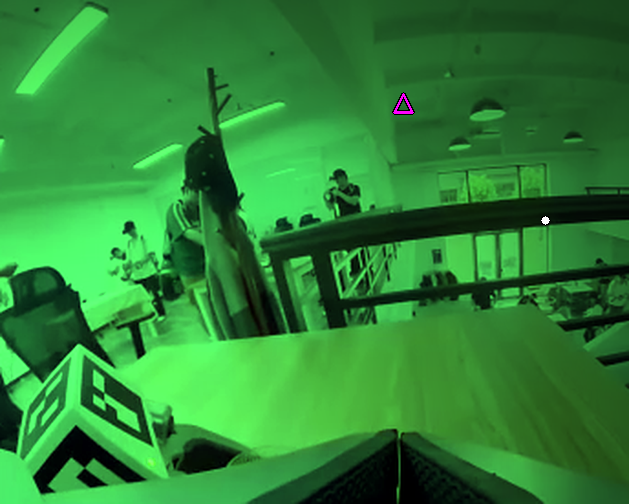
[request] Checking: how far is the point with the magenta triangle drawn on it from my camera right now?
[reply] 5.54 metres.
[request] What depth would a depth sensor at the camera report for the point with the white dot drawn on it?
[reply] 0.58 metres.
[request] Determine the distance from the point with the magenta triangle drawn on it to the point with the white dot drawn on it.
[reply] 5.98 metres.
